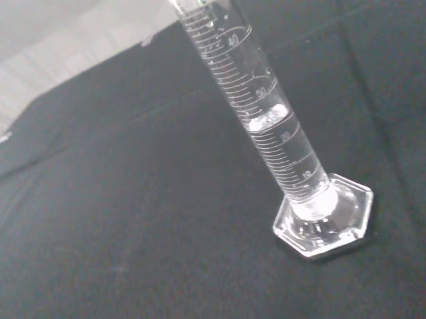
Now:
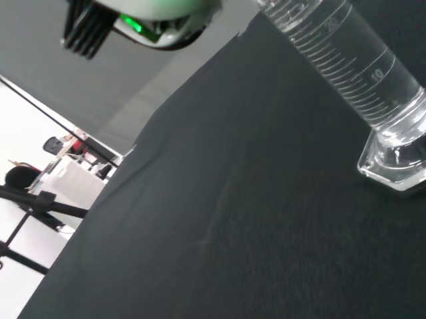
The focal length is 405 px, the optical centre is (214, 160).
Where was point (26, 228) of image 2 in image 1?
out of view
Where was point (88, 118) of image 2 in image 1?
out of view
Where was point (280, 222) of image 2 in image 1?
[202, 263]
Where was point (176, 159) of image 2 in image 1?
[73, 166]
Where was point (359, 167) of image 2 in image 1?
[274, 229]
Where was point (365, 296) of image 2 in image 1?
out of view
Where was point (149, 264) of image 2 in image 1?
[51, 281]
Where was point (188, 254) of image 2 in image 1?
[102, 278]
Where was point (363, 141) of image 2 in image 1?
[274, 203]
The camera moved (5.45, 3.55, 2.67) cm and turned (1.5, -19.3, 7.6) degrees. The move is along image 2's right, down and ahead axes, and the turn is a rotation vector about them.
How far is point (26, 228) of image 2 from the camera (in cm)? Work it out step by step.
Match in image 1: out of view, so can't triangulate
Depth ~ 284.9 cm
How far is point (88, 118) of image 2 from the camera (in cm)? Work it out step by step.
Match in image 1: out of view, so can't triangulate
Depth ~ 225.7 cm
